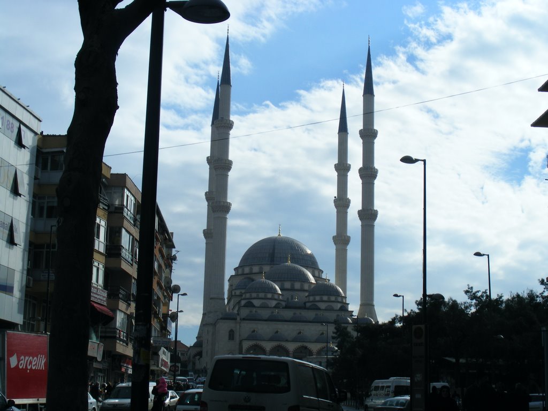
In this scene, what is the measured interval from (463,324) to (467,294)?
10.6 feet

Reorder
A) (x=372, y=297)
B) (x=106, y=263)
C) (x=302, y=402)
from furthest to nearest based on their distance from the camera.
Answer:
(x=372, y=297)
(x=106, y=263)
(x=302, y=402)

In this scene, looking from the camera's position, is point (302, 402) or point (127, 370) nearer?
point (302, 402)

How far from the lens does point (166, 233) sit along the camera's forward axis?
5241 centimetres

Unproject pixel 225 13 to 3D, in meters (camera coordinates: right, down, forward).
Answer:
(-0.45, -1.77, 7.12)

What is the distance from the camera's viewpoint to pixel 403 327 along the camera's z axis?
4400 centimetres

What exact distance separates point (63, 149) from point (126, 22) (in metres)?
21.9

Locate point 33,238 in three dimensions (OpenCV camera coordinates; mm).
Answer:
(-8394, 1167, 27047)

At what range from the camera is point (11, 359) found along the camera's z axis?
16.3m

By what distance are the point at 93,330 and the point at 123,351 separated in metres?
4.41

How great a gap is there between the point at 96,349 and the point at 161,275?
23.1 m

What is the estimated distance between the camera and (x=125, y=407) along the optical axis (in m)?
17.7

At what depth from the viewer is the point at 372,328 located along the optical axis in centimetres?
5156

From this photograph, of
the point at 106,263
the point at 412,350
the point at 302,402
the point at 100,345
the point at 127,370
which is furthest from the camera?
the point at 127,370

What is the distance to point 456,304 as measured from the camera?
34.2m

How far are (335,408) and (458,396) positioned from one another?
20.3 meters

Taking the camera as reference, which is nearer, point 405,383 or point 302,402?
point 302,402

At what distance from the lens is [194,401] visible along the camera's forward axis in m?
18.5

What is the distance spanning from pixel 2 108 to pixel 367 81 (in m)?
59.1

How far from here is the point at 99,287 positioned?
2942 cm

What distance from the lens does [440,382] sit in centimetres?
2730

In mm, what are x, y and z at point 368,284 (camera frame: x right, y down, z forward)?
(9391, 7901, 77062)

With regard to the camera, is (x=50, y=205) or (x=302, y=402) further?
(x=50, y=205)
